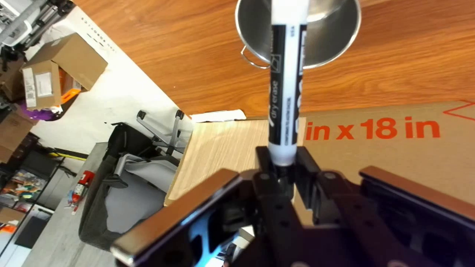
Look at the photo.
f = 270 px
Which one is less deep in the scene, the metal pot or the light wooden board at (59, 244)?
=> the metal pot
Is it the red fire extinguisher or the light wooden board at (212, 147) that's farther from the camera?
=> the red fire extinguisher
